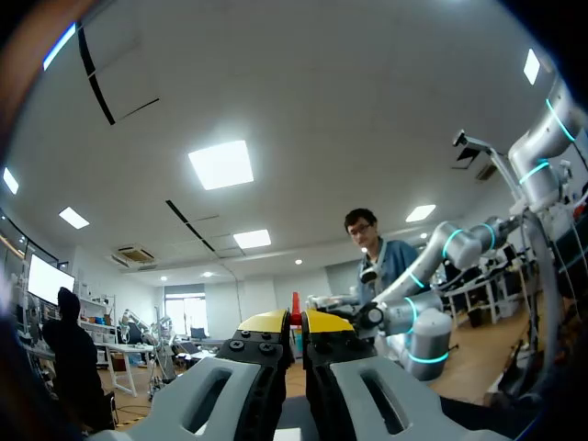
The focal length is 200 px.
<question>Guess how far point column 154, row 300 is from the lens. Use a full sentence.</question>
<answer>From the lens, point column 154, row 300 is about 4653 mm away.</answer>
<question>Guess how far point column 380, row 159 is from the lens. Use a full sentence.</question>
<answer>From the lens, point column 380, row 159 is about 2270 mm away.</answer>
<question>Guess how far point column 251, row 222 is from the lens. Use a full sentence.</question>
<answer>From the lens, point column 251, row 222 is about 2975 mm away.</answer>
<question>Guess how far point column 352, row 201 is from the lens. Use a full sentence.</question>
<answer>From the lens, point column 352, row 201 is about 3067 mm away.</answer>
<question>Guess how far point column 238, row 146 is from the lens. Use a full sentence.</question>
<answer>From the lens, point column 238, row 146 is about 1654 mm away.</answer>
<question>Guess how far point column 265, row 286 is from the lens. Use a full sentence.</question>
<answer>From the lens, point column 265, row 286 is about 5126 mm away.</answer>
